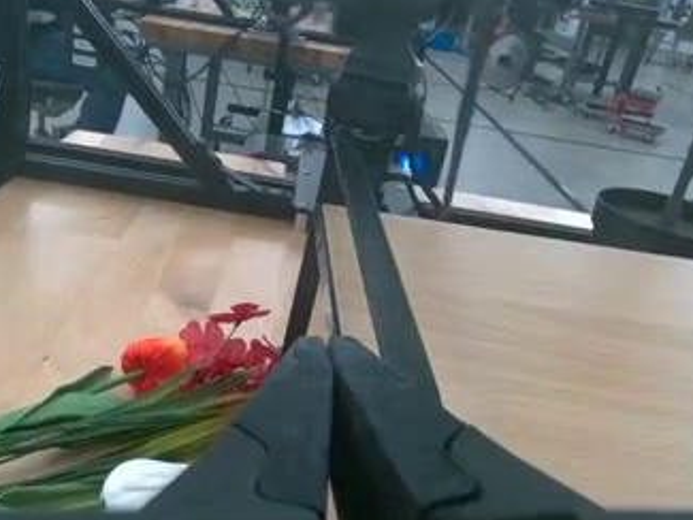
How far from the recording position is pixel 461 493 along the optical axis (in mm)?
63

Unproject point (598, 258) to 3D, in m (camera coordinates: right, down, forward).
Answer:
(0.110, -0.001, 0.322)

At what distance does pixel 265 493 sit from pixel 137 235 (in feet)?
1.800

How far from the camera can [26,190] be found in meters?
0.623

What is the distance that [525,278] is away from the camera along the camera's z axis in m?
0.284

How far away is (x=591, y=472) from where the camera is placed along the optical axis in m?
0.180

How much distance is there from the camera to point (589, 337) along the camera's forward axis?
0.808 feet

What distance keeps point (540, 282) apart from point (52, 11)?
53.1cm

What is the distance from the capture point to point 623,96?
4.711 m

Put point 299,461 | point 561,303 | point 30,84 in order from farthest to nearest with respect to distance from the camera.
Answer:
point 30,84 > point 561,303 > point 299,461

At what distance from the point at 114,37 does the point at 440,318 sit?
50.0 cm

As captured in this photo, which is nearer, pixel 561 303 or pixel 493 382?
pixel 493 382

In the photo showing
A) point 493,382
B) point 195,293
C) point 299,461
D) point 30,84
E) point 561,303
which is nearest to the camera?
point 299,461

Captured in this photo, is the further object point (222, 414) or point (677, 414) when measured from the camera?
point (222, 414)

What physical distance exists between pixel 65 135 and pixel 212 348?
0.423 metres

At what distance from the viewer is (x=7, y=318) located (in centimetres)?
43.4

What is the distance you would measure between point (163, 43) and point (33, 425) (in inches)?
64.35

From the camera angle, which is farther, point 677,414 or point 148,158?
point 148,158

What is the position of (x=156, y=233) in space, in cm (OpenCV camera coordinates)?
(-16.6, -2.3, 59.1)

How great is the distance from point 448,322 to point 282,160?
0.594 meters

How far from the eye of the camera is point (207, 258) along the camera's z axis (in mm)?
568

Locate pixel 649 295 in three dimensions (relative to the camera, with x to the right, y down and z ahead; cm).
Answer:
(12.0, 1.4, 29.4)

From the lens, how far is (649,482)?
182 millimetres
